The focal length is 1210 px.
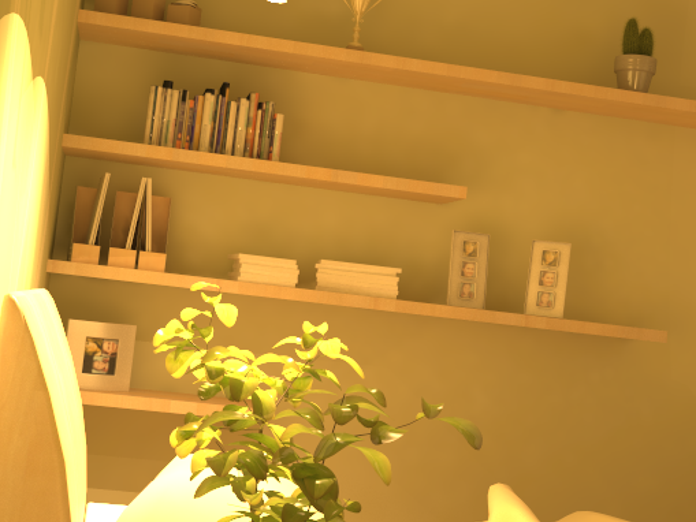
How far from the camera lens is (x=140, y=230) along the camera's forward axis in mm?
4133

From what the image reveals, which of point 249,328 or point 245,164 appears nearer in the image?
point 245,164

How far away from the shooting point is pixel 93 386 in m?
3.87

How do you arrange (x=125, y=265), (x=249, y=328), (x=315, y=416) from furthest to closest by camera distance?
(x=249, y=328)
(x=125, y=265)
(x=315, y=416)

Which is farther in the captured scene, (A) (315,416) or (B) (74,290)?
(B) (74,290)

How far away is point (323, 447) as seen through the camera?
148cm

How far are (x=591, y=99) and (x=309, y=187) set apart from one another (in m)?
1.01

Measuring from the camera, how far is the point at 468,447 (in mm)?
4343

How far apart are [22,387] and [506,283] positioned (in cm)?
267

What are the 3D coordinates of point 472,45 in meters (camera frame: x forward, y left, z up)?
(4.37, -0.45, 0.78)

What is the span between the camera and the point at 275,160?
3.97 m

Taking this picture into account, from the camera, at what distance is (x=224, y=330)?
4.19 m

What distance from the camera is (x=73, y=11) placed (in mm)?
3518

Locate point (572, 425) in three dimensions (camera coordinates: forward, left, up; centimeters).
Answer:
(442, -81, -59)

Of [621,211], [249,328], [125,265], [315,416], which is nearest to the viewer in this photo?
[315,416]

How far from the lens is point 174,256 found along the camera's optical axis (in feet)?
13.6

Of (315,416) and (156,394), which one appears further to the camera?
(156,394)

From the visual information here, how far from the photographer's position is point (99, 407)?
4.10 metres

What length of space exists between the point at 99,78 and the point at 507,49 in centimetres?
146

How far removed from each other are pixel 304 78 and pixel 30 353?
2464 millimetres

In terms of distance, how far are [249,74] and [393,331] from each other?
1.03 metres

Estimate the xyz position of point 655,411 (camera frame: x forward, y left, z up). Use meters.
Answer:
(4.48, -1.12, -0.55)

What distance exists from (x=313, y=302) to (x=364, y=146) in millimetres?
580
